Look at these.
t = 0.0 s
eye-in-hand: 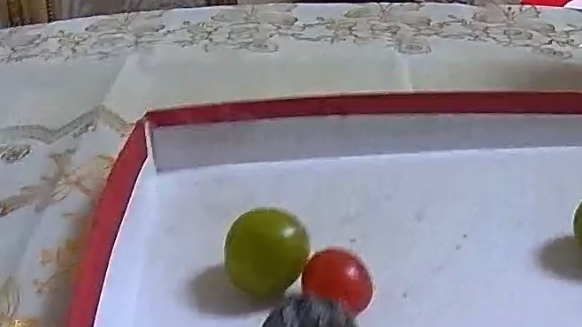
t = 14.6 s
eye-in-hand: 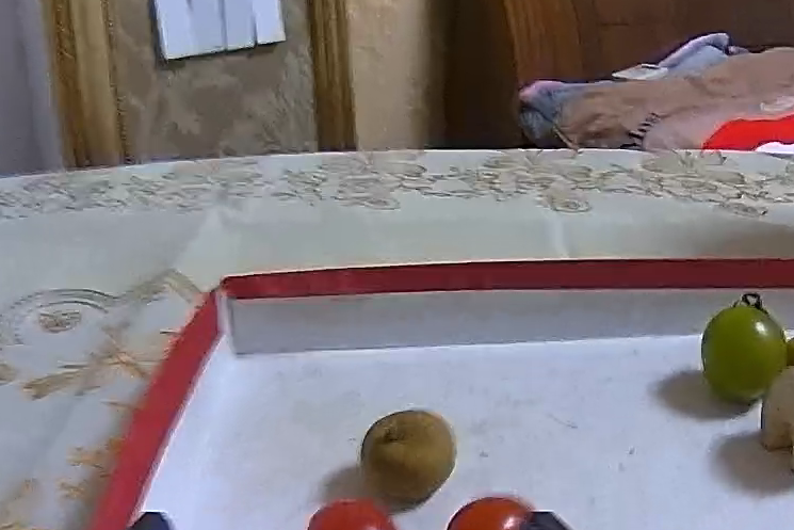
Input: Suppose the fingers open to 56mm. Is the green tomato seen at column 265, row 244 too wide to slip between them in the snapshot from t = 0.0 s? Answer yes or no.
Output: No.
